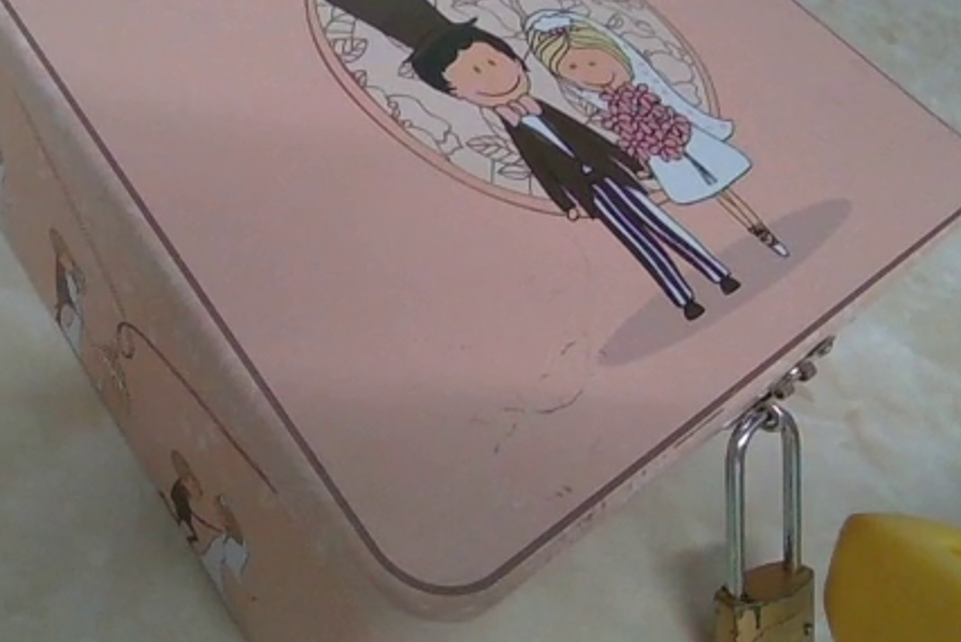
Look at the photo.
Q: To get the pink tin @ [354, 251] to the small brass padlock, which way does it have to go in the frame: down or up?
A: down
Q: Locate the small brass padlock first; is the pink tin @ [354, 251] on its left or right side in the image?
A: left
